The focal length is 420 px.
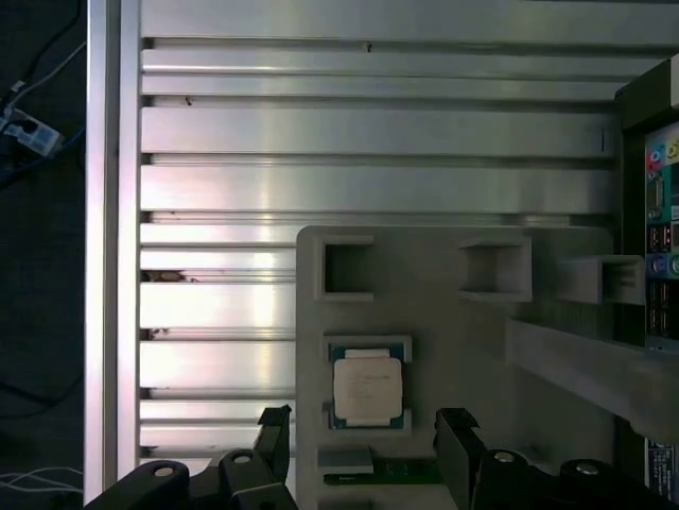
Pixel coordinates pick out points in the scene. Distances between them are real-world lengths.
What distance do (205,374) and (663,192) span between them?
31.7 centimetres

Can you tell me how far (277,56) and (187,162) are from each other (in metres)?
0.095

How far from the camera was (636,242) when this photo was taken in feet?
0.897

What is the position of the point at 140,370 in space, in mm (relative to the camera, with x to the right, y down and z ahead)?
(-135, 74, 282)

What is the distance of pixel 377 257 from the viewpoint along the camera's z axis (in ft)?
0.918

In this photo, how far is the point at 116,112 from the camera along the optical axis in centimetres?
28.5

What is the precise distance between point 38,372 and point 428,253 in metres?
1.192

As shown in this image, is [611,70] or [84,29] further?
[84,29]

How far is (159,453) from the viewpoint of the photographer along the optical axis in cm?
28.2

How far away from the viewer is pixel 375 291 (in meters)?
0.279

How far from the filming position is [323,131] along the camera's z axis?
0.287 m

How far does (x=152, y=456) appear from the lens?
0.923 feet

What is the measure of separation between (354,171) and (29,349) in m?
1.168

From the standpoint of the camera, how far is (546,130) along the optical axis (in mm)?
291

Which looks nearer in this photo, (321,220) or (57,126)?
(321,220)

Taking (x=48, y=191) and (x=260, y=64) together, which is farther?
(x=48, y=191)

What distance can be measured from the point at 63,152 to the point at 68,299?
0.380 m

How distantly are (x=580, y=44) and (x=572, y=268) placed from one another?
161mm

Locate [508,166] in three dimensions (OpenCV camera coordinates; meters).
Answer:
(0.118, -0.065, 0.291)

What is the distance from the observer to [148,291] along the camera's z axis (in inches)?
11.10

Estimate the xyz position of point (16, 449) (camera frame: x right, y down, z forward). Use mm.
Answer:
(-839, 492, 1078)
